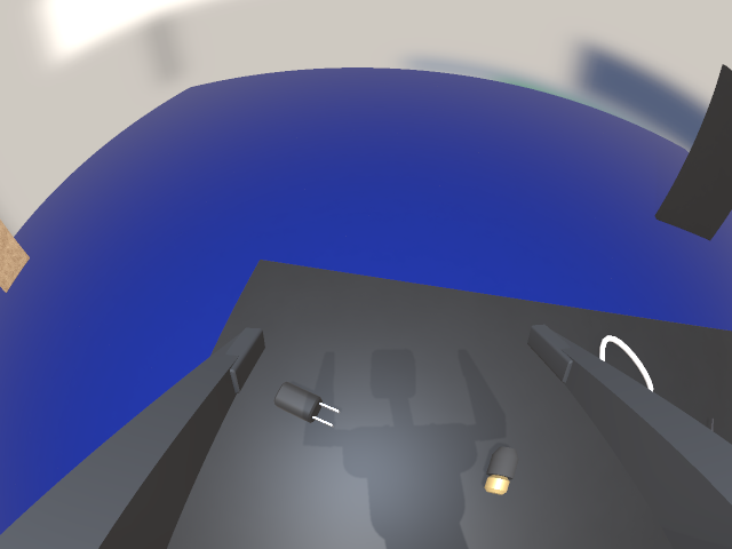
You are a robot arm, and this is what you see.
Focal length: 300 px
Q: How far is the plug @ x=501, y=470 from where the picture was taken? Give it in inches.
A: ~6.9 inches.
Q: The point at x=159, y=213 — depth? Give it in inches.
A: ~63.4 inches.
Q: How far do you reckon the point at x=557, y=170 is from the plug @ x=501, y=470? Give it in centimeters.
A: ~222.8 centimeters.
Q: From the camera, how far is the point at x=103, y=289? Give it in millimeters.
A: ~1224 millimeters.
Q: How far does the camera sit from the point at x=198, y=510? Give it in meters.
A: ~0.172 meters.
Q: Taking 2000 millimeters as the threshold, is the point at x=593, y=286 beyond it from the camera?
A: No.
